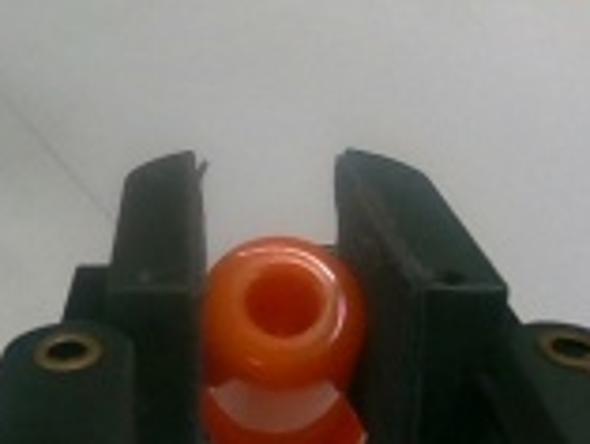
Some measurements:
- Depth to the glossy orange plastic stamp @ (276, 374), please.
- It's 8.9 centimetres away.
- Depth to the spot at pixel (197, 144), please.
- It's 32.3 centimetres away.
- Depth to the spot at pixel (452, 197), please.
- It's 30.2 centimetres away.
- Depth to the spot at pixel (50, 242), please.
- It's 27.8 centimetres away.
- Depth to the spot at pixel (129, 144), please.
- It's 32.2 centimetres away.
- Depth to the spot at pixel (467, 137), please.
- It's 33.2 centimetres away.
